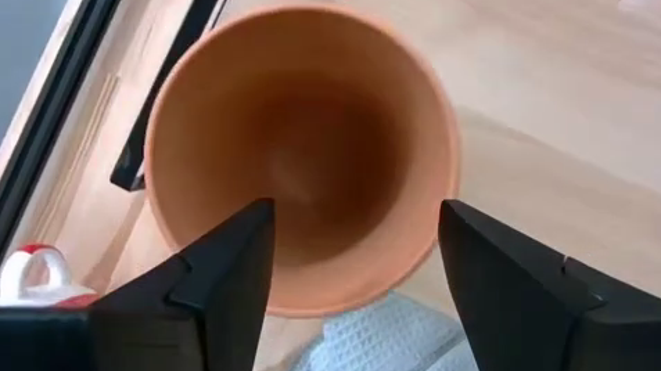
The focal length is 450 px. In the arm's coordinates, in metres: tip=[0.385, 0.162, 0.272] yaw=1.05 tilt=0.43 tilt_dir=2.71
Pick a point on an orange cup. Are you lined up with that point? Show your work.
Orange cup: at (301, 118)
Going straight down, the gripper lands at: (357, 205)
Gap right in the image ≈ -0.023 m
Gap up in the image ≈ 0.035 m
Image right, in the arm's axes = (cos(yaw), sin(yaw)) = (cos(1.05), sin(1.05)) = (0.498, 0.867)
Image up, in the arm's axes = (-sin(yaw), cos(yaw)) = (-0.867, 0.498)
Move = gap right × image right + gap up × image up = -0.023 × (0.498, 0.867) + 0.035 × (-0.867, 0.498) = (-0.042, -0.003) m
New position = tip + move = (0.385, 0.162) + (-0.042, -0.003) = (0.343, 0.159) m
Length of the move = √((-0.042)² + (-0.003)²) = 0.042 m
Lined up (within 0.02 m)? 0.042 ≥ 0.02, so no
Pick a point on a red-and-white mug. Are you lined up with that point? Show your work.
Red-and-white mug: at (61, 294)
Going straight down, the gripper lands at: (357, 205)
Gap right in the image ≈ -0.214 m
Gap up in the image ≈ -0.075 m
Image right, in the arm's axes = (cos(yaw), sin(yaw)) = (cos(1.05), sin(1.05)) = (0.498, 0.867)
Image up, in the arm's axes = (-sin(yaw), cos(yaw)) = (-0.867, 0.498)
Move = gap right × image right + gap up × image up = -0.214 × (0.498, 0.867) + (-0.075) × (-0.867, 0.498) = (-0.042, -0.223) m
New position = tip + move = (0.385, 0.162) + (-0.042, -0.223) = (0.343, -0.061) m
Length of the move = √((-0.042)² + (-0.223)²) = 0.227 m
Lined up (within 0.02 m)? 0.227 ≥ 0.02, so no
